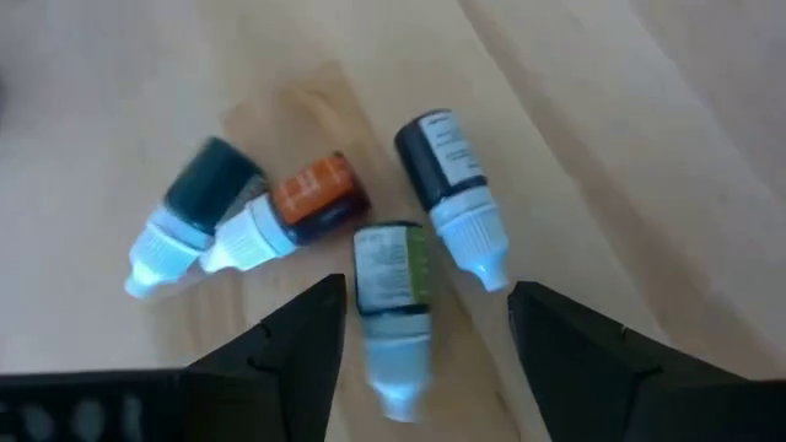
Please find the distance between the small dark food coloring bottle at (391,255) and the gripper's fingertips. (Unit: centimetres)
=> 1.6 centimetres
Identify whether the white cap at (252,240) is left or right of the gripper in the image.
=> left
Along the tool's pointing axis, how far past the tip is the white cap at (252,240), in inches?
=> 0.2 inches
